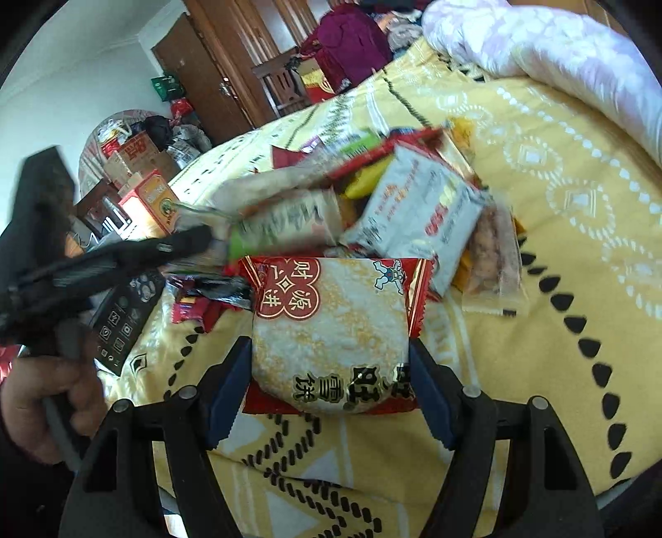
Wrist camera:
Q1. Is the distance from the camera to pixel column 367, row 149 smaller than the distance from the camera to pixel column 283, row 100?
A1. yes

Q2. What is the depth value of pixel column 344, row 85?
A2. 1196 millimeters

Q3. In this picture, how far from the camera is pixel column 370, row 380?
A3. 98 millimeters

Q4. For this image, determine the depth of pixel column 361, row 158.
A4. 216 millimeters

Q5. nearer the camera? pixel column 466, row 288 or pixel column 242, row 123
A5. pixel column 466, row 288

Q6. If you stretched a string from pixel column 242, row 123 straight to pixel column 344, row 85, how long would it be?
A6. 1336 millimeters

